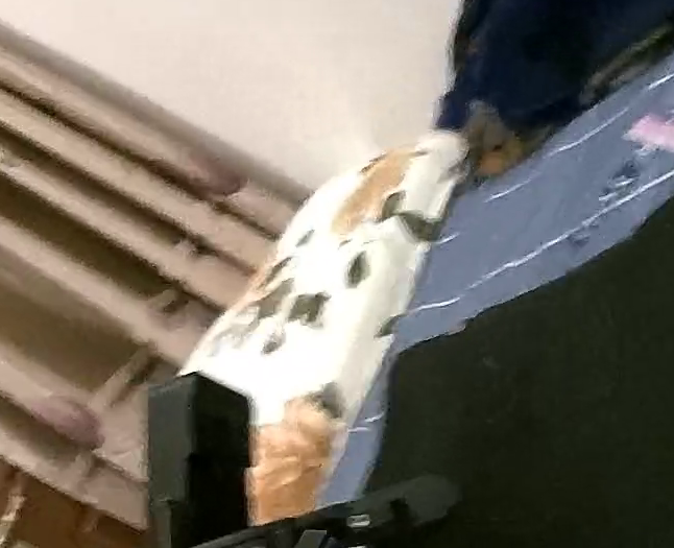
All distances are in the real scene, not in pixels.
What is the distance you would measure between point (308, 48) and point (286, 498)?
2.139ft

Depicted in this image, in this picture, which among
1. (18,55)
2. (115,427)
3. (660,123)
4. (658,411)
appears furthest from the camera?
(18,55)

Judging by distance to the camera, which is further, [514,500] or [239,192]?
[239,192]

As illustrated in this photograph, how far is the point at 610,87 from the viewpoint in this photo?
19.50 inches

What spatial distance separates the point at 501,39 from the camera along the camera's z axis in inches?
22.40

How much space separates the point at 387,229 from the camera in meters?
0.822

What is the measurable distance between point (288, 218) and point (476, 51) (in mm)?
691

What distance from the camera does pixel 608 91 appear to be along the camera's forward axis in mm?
501

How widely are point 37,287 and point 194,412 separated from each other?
1049mm

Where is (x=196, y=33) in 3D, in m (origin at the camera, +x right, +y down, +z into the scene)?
(-0.260, -0.413, 1.048)

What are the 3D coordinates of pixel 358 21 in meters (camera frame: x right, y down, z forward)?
(0.013, -0.356, 0.866)

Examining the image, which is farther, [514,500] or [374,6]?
[374,6]

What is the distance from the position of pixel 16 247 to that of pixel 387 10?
2.627ft

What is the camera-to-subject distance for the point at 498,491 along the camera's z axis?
0.943 ft

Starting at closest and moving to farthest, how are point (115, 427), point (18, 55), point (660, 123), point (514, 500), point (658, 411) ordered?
point (658, 411) < point (514, 500) < point (660, 123) < point (115, 427) < point (18, 55)

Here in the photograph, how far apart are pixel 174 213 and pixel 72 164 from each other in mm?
244

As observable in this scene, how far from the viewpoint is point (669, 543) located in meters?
0.170

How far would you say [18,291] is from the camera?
3.907 ft

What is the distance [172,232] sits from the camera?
3.997 feet

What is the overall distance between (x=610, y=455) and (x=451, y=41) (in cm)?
65.9

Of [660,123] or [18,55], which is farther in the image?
[18,55]

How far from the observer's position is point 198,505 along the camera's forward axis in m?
0.282

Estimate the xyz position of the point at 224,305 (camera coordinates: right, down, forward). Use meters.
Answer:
(-0.212, 0.053, 1.200)
